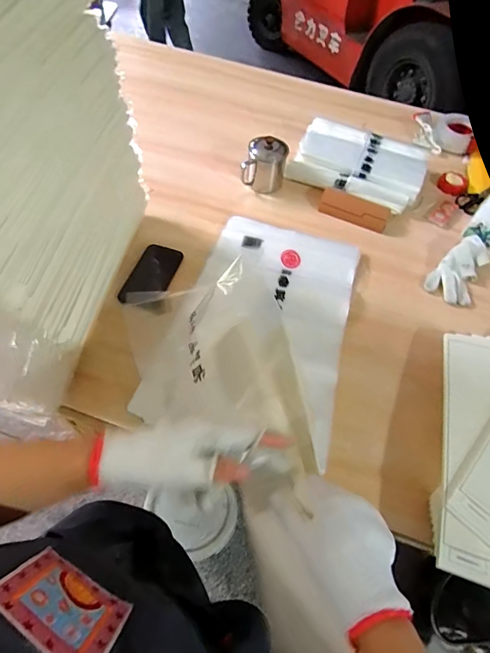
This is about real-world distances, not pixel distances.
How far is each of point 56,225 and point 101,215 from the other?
0.15m

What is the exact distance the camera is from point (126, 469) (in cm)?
32.1

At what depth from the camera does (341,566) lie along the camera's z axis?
1.038ft

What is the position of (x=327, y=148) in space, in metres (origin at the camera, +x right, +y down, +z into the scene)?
(0.193, -0.415, 0.911)

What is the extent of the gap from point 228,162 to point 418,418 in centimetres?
73.2

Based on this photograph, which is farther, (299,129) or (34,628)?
(299,129)

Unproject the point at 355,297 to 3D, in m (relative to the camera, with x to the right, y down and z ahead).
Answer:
(0.214, -0.057, 0.758)

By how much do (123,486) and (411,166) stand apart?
89.3 centimetres

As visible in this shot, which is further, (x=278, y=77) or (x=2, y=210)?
(x=278, y=77)

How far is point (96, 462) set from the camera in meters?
0.33

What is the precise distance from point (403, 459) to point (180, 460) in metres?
0.42

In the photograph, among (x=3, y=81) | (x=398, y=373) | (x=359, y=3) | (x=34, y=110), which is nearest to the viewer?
(x=3, y=81)

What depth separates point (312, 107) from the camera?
1106mm

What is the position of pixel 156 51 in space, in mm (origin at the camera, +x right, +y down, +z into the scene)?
(-274, -856, 1219)

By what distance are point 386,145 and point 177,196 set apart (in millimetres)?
510

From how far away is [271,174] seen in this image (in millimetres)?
897

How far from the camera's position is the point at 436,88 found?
207.5 centimetres

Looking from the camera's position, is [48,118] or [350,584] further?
[48,118]

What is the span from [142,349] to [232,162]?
57.4 cm

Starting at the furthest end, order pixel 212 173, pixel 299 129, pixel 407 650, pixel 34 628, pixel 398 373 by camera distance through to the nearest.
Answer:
1. pixel 299 129
2. pixel 212 173
3. pixel 398 373
4. pixel 407 650
5. pixel 34 628

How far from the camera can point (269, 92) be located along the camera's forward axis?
3.738 feet

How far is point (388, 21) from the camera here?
6.680 ft

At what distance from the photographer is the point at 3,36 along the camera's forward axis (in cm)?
33.1
